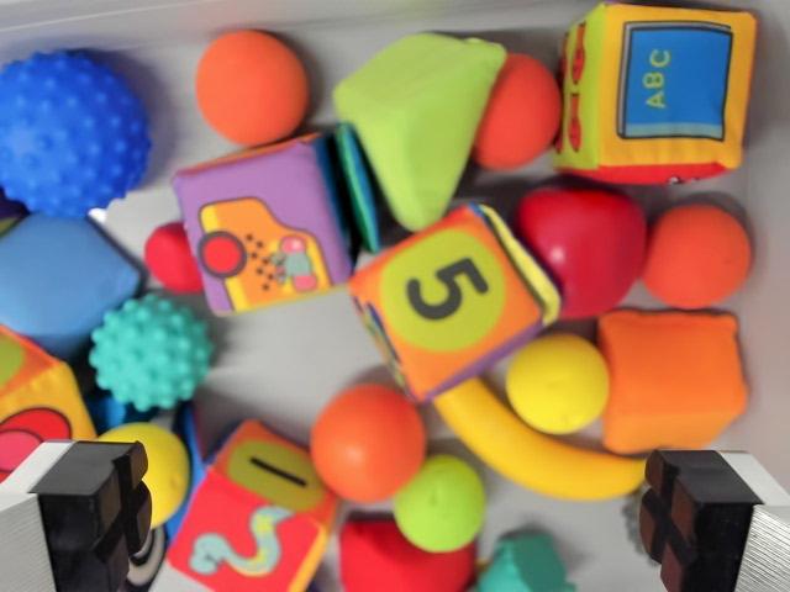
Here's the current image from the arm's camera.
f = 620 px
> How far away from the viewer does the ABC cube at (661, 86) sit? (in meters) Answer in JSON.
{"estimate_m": 0.304}
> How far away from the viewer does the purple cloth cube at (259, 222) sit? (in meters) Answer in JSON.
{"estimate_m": 0.313}
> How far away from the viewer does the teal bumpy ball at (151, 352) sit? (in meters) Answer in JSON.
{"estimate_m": 0.359}
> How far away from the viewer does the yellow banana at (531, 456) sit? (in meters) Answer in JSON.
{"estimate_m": 0.402}
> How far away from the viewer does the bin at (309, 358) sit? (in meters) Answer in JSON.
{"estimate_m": 0.421}
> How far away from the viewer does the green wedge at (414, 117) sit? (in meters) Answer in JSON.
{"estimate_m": 0.292}
